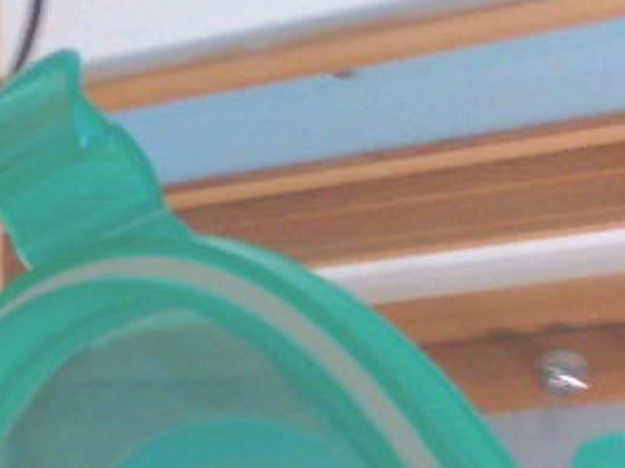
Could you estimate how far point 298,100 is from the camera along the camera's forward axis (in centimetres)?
151.7

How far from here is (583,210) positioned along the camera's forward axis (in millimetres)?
1685

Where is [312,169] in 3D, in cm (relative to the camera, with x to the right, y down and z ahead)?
(0.0, -7.8, 174.9)

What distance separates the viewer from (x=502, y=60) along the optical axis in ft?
4.595

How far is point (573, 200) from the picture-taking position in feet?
5.560

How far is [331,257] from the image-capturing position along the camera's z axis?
71.63 inches

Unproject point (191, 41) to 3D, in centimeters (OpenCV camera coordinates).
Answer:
(-7.9, -12.5, 93.8)

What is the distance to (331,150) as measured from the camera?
1.692 meters

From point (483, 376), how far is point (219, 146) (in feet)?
1.727

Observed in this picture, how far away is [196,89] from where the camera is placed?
3.267 ft

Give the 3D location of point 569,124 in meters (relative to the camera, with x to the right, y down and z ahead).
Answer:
(0.279, -0.119, 1.591)

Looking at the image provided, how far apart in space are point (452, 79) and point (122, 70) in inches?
21.68

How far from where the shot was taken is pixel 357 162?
1713 millimetres

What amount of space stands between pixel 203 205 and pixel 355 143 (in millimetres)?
271

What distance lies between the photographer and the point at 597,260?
176.5 centimetres

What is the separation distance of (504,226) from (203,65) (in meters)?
0.822

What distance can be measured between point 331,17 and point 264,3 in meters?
0.049

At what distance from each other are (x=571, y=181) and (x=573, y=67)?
31.6cm
